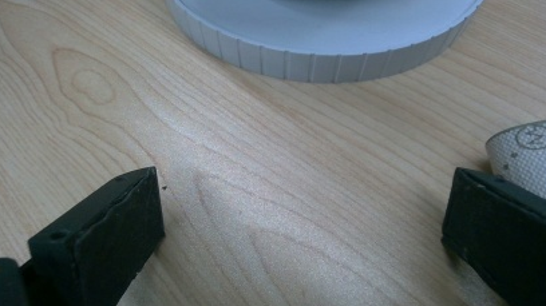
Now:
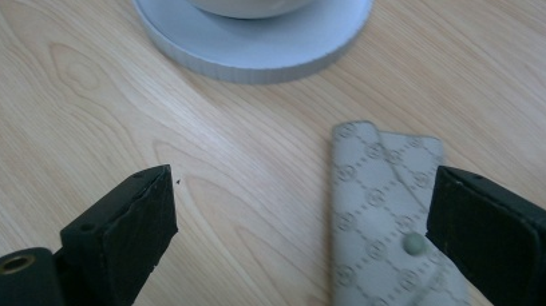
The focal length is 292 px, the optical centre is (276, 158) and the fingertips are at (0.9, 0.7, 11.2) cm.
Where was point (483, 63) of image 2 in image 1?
out of view
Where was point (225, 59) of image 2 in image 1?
[297, 46]
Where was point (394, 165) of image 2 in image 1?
out of view
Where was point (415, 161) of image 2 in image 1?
out of view
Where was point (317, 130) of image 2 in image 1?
[449, 142]
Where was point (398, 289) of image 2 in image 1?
out of view
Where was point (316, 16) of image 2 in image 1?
out of view
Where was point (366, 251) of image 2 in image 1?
out of view
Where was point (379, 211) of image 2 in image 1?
out of view
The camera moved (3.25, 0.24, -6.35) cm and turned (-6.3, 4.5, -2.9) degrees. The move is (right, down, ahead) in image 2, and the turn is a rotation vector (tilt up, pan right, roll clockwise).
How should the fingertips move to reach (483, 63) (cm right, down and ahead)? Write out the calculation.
Same point in image 1: out of view, so can't triangulate
Depth ≈ 20.7 cm
Right of the camera ≈ 14.9 cm
Down from the camera ≈ -6.8 cm
From the fingertips = (right, down, depth) - fingertips = (14.9, -6.8, 20.7) - (0.9, 0.7, 11.2) = (14.0, -7.5, 9.5) cm
Is that point where the fingertips would close? no
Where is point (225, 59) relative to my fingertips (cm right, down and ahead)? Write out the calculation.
Same point in image 1: (297, 46)
Lens distortion: small
Corrected for the turn = (297, 46) rotated by (6.3, -4.5, 2.9) degrees = (281, 9)
Disparity in x = 281 - 225 = 56 px
Pixels from centre = 281 - 276 = 5 px
Depth = (focal length × move right - pixels from centre × move ahead) / disparity = (292 × 3.25 - 5 × (-6.35)) / 56 = (949 - (-31.75)) / 56 = 980.75 / 56 = 17.5 cm
Right of the camera = (x - centre x) × depth / focal length = (225 - 276) × 17.5 / 292 = -3.1 cm
Down from the camera = (y - centre y) × depth / focal length = (59 - 158) × 17.5 / 292 = -5.9 cm
From the fingertips = (right, down, depth) - fingertips = (-3.1, -5.9, 17.5) - (0.9, 0.7, 11.2) = (-4.0, -6.6, 6.3) cm
Is that point where the fingertips would close? no
